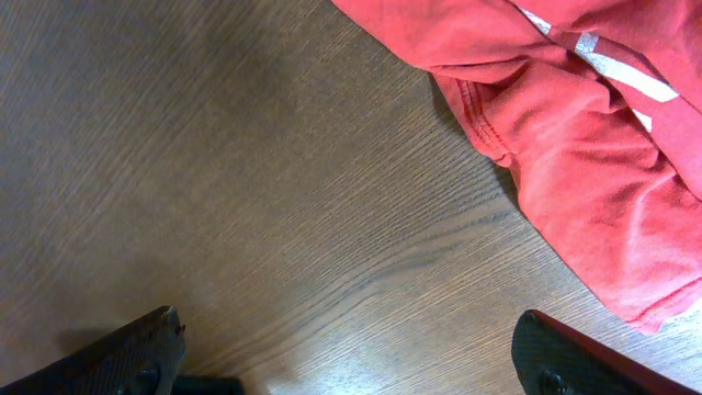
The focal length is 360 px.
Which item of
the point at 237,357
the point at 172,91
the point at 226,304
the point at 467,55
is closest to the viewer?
the point at 467,55

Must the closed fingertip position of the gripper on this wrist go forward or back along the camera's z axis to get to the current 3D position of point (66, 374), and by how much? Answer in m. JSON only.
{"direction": "back", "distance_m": 0.036}

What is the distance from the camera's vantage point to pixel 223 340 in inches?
11.71

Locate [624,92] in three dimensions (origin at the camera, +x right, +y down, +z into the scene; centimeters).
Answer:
(12.8, -4.8, 16.3)

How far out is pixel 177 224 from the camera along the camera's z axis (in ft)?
0.851

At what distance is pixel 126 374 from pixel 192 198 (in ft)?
0.625

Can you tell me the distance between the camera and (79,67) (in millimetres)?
226

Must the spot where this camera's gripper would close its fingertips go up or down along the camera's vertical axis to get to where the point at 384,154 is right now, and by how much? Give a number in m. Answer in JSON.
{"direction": "up", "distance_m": 0.060}

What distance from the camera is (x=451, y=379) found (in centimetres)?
26.8

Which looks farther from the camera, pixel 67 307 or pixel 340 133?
pixel 67 307

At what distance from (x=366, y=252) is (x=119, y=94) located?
0.192 metres

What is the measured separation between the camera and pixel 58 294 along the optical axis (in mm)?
314

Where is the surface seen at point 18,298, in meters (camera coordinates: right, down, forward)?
(-0.306, 0.095, 0.327)

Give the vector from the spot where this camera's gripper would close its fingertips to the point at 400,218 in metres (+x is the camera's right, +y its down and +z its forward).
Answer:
(0.034, -0.020, 0.131)

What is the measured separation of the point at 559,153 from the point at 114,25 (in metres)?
0.267

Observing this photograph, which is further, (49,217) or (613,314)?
(49,217)

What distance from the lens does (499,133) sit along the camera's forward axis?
17.3 cm

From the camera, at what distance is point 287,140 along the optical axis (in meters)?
0.219

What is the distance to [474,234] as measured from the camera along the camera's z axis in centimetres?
22.1

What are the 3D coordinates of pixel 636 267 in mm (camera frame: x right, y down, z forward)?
(166, 41, 203)

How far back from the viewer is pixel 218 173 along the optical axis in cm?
23.7

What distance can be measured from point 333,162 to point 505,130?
9.8 cm

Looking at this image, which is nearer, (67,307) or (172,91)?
(172,91)

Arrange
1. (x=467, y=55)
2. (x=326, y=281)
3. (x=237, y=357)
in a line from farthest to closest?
(x=237, y=357) > (x=326, y=281) > (x=467, y=55)

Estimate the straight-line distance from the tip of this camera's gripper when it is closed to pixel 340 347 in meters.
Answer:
0.199

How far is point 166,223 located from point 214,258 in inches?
1.71

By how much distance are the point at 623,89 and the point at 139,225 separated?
0.311 m
